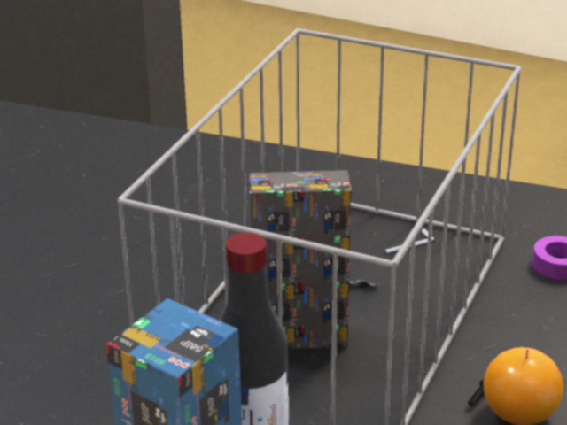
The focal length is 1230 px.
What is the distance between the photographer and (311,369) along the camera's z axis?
115.6cm

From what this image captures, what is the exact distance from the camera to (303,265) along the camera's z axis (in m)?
1.131

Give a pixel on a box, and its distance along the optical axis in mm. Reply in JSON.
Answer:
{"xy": [306, 270], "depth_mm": 1134}

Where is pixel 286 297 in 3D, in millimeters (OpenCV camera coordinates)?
(3, 80, 1150)

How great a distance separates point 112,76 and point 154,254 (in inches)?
45.93

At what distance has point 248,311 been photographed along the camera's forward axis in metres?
0.935

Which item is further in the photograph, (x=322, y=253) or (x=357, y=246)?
(x=357, y=246)

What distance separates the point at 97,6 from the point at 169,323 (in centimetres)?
135.7

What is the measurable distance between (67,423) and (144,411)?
0.790ft

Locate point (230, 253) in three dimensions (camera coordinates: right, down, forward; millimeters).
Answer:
(-39, 30, 914)

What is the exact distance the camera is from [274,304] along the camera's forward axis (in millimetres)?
1153

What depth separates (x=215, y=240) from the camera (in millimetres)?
1343

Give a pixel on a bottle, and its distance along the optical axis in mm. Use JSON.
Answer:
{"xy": [256, 333], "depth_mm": 941}

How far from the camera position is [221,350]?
2.864 ft

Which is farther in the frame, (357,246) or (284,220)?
(357,246)

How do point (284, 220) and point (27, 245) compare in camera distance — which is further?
point (27, 245)

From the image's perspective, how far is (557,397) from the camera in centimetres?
106.2

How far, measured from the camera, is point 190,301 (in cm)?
124.9

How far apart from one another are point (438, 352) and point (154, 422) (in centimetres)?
37.5
